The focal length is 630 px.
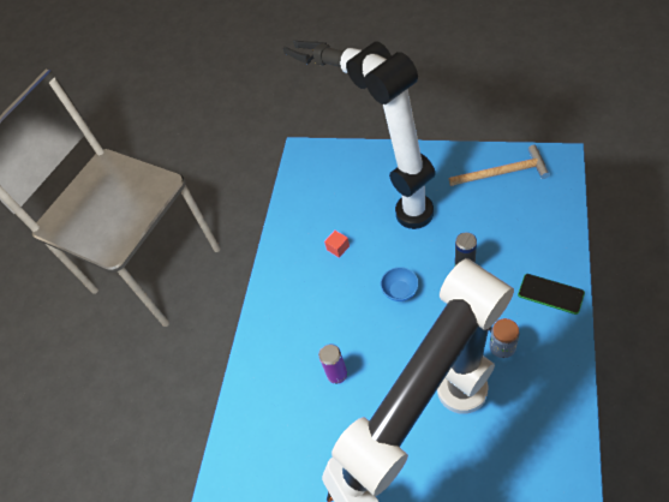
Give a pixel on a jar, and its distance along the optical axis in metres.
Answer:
(503, 338), 1.455 metres

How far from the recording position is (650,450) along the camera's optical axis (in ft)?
6.486

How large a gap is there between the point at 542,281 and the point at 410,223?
1.263 feet

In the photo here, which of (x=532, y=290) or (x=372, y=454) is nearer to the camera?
(x=372, y=454)

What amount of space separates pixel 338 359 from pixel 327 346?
4.2 cm

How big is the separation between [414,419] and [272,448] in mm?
540

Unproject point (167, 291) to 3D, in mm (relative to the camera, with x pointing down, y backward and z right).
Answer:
(165, -2571, -686)

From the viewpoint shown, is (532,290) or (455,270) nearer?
(455,270)

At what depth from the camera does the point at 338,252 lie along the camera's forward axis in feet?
5.700

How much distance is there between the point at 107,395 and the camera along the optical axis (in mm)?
2353

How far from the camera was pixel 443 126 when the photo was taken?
2841 mm

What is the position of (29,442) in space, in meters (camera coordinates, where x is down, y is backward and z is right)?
(0.706, -2.295, -1.124)

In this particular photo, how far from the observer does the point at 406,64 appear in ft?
4.609

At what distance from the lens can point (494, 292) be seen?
108.4 centimetres

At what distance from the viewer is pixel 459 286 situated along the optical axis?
1.107 m

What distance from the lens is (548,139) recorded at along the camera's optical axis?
271.5 cm

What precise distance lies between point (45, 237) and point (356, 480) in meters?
1.611

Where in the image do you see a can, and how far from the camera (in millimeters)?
(333,363), 1450 millimeters

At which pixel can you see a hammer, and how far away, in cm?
(506, 168), 181.8 cm

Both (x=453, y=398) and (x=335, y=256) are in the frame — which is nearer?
(x=453, y=398)

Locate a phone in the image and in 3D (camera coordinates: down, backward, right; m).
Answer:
(551, 293), at (0.109, -1.601, 0.556)
